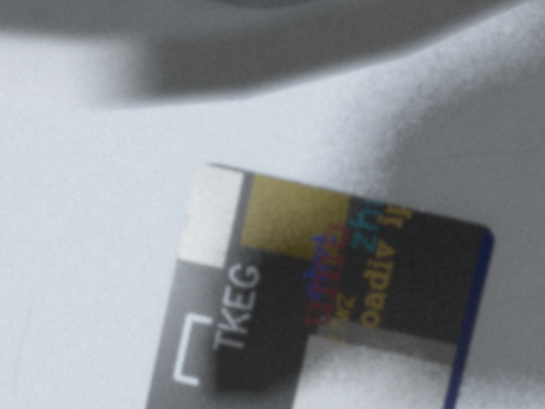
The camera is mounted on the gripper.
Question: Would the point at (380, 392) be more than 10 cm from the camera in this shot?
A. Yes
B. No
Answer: A

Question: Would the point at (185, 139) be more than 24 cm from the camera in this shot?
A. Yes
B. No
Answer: B

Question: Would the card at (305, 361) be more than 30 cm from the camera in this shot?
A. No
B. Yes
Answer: A

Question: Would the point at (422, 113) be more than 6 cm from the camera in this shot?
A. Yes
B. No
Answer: A

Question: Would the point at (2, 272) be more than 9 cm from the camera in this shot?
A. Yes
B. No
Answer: A

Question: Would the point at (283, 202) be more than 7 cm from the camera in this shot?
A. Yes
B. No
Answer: A

